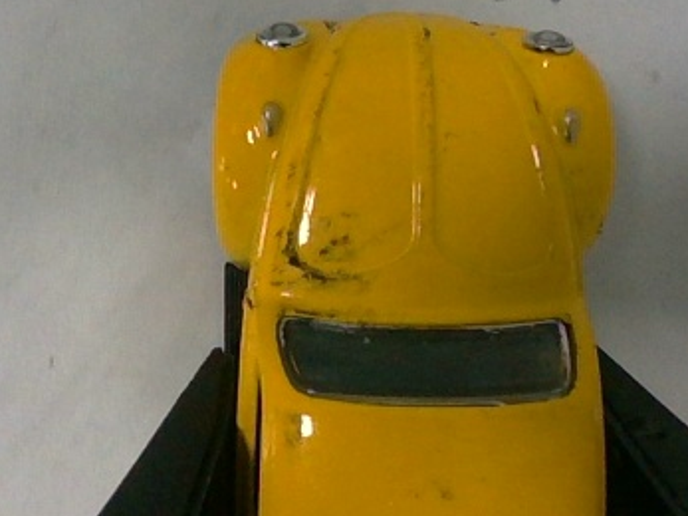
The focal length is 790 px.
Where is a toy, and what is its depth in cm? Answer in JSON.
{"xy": [417, 364], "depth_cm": 7.7}
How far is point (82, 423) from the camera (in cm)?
11.0
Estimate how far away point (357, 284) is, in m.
0.079
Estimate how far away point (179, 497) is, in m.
0.075
